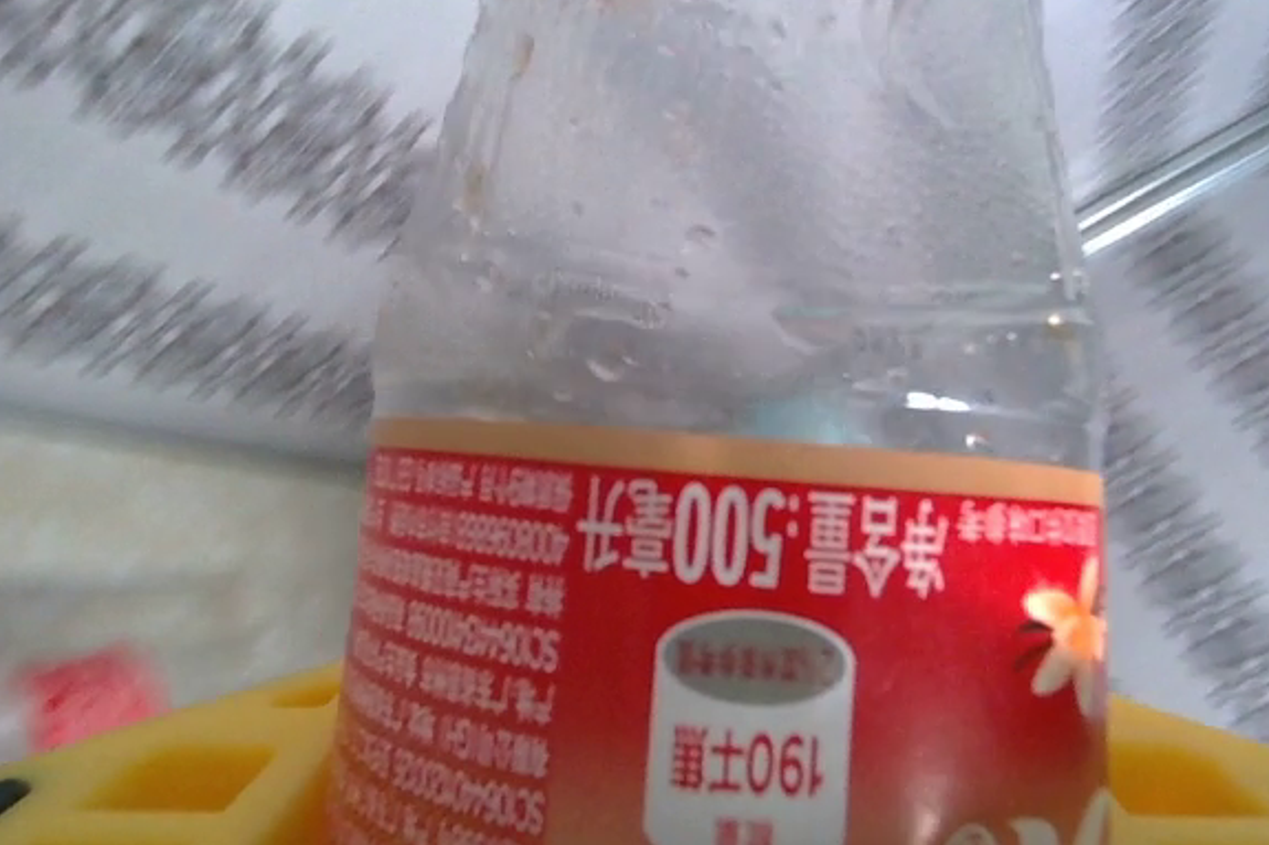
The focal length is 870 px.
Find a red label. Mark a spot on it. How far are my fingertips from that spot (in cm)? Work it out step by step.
Where the fingertips would meet: pixel (668, 696), depth: about 9.4 cm
Red label: pixel (731, 704), depth: about 4.9 cm
Forward = object depth - fingertip depth = 4.9 - 9.4 = -4.5 cm
Right of the fingertips: about 0.3 cm
Down from the fingertips: about -1.6 cm
Straight-line distance = sqrt(forward^2 + right^2 + down^2) = sqrt((-4.5)^2 + 0.3^2 + (-1.6)^2) = 4.8 cm
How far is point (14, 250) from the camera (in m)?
0.327
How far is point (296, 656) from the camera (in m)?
0.475
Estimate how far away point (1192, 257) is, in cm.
74.9
